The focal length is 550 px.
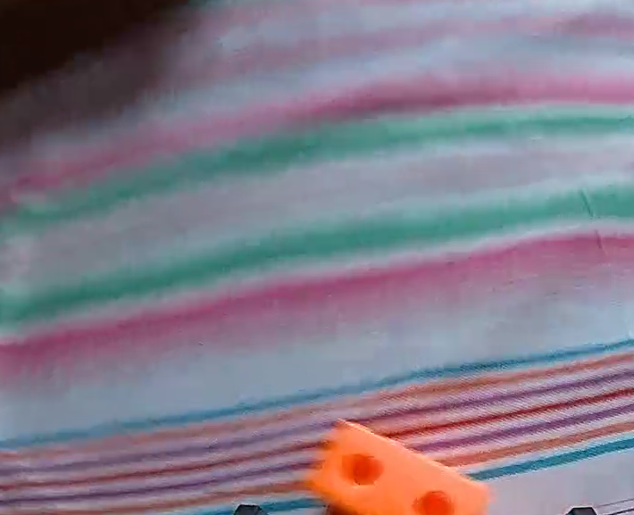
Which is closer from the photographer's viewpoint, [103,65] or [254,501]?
[254,501]

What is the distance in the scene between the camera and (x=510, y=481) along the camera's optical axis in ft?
0.416

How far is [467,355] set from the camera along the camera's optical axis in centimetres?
14.9

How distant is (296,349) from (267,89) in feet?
0.401

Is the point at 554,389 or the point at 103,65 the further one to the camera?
the point at 103,65

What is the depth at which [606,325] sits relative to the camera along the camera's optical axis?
5.75 inches

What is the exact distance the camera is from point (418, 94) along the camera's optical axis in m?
0.212

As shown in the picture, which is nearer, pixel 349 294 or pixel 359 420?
pixel 359 420

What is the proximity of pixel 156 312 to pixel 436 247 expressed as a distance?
9.2 centimetres

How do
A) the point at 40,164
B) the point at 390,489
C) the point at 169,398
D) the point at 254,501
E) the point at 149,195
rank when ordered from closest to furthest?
the point at 390,489
the point at 254,501
the point at 169,398
the point at 149,195
the point at 40,164

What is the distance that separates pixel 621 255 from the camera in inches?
6.23

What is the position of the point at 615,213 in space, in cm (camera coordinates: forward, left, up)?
(16.8, -10.0, 1.9)

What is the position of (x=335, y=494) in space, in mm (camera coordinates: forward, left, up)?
(116, -3, -53)

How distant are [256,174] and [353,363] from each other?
8.4 centimetres

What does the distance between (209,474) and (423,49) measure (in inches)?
7.52

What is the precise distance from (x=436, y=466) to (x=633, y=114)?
168 mm

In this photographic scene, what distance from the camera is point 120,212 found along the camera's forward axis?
20.3cm

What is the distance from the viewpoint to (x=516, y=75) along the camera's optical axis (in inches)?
8.37

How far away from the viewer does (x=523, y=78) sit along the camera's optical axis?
0.211 meters

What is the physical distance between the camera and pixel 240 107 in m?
0.225

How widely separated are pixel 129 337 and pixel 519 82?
17.7cm

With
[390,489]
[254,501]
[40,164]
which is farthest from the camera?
[40,164]

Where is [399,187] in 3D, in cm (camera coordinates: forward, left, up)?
(18.6, -2.8, 2.4)
